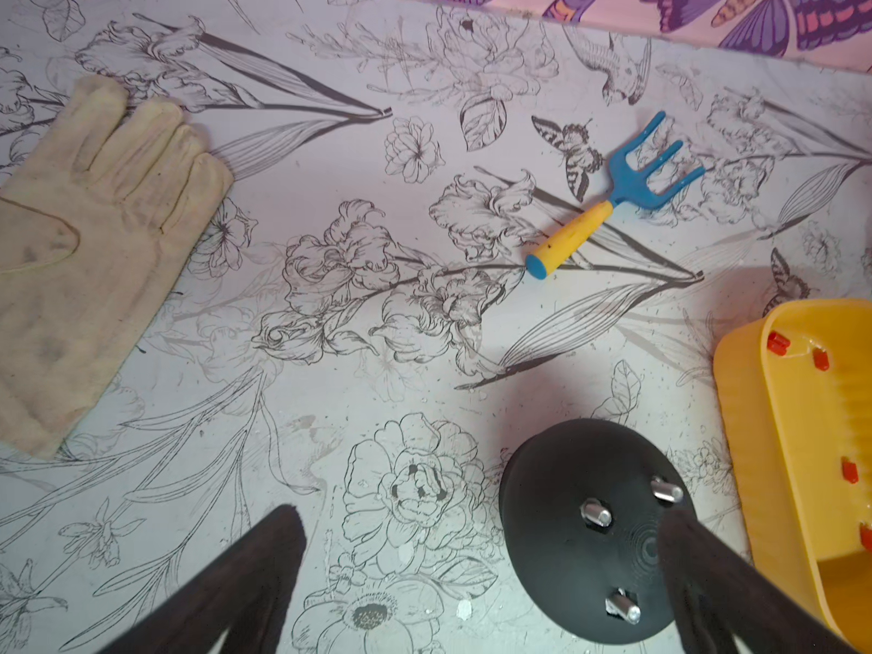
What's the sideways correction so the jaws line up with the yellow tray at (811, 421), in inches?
Right: 12.6 in.
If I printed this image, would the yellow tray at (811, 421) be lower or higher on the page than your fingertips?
Higher.
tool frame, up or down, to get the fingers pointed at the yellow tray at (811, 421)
Down.
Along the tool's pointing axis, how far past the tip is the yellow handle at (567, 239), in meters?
Around 0.259 m.
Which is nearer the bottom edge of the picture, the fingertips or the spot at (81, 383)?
The fingertips.
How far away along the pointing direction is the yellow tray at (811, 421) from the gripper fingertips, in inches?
Around 8.5 in.
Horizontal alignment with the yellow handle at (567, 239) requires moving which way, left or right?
Right.
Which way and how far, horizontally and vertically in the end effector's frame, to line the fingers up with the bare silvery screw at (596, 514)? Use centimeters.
Right: 5.7 cm and down: 7.4 cm.
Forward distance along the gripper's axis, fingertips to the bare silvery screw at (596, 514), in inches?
Around 2.3 in.
